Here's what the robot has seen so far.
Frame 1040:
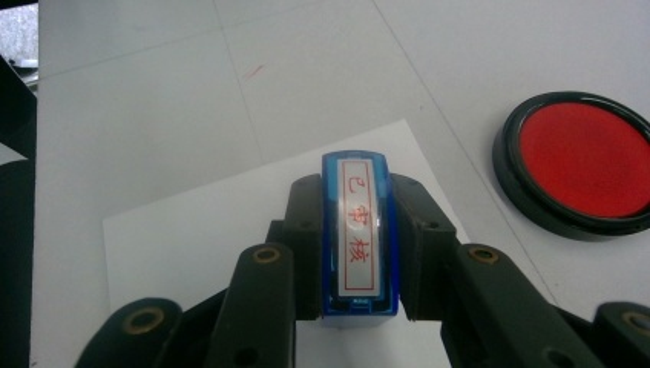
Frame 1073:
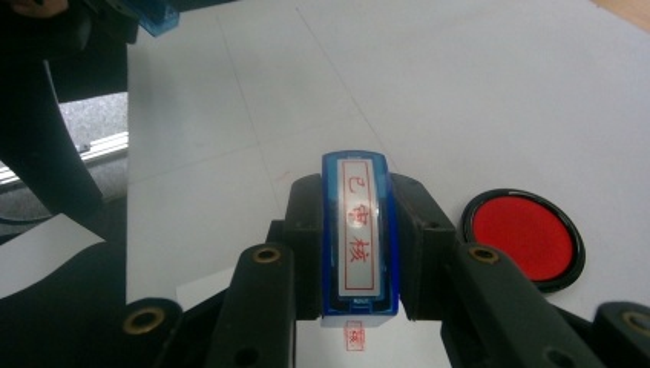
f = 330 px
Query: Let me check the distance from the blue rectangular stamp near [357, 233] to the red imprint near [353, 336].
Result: 12.3 cm.
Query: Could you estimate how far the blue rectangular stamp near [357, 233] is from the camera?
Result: 8.7 cm.
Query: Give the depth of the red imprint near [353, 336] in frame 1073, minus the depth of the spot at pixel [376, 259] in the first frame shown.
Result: 10.0 cm.
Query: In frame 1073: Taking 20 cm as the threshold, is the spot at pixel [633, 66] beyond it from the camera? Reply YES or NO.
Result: YES.
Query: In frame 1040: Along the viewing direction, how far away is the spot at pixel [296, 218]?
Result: 8.1 cm.
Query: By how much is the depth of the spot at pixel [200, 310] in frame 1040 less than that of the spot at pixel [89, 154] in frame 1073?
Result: 114.8 cm.
